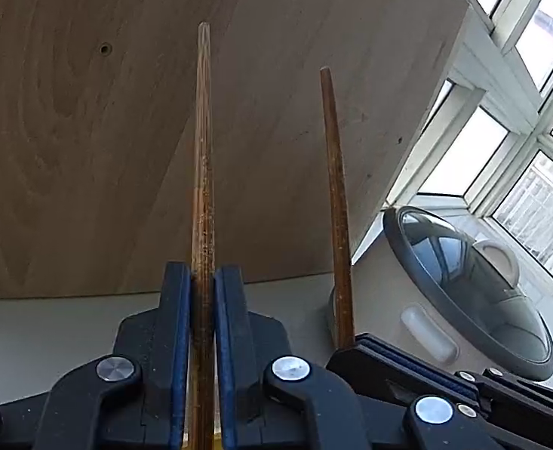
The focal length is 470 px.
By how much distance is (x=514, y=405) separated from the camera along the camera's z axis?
148 millimetres

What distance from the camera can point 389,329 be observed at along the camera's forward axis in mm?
425

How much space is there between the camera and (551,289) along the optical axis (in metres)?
1.415

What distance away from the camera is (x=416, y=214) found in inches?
21.44

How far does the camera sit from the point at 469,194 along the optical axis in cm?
154.0

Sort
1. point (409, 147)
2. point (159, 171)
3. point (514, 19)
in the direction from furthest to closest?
point (514, 19) > point (409, 147) > point (159, 171)

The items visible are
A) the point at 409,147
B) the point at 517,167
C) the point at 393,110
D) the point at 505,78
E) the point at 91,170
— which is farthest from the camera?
the point at 517,167

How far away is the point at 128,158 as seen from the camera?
31.6cm

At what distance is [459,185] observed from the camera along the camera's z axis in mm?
1456

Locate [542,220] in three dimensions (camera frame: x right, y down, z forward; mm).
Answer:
(966, 15, 1488)

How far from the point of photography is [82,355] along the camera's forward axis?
322 millimetres

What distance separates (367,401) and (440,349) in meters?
0.336

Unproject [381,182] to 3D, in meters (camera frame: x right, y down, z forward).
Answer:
(0.138, -0.053, 0.598)

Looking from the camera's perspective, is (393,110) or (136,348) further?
(393,110)

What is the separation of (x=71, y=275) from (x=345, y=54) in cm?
30.9

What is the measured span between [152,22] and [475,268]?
414 millimetres

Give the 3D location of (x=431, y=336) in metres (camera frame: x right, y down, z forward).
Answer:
(0.137, 0.099, 0.386)

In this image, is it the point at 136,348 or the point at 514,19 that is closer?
the point at 136,348

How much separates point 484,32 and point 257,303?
0.577 meters

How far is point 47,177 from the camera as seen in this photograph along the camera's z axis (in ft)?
0.913

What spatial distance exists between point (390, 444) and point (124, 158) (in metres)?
0.286

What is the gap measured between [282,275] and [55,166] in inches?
13.29

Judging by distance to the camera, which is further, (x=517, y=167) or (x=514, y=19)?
(x=517, y=167)
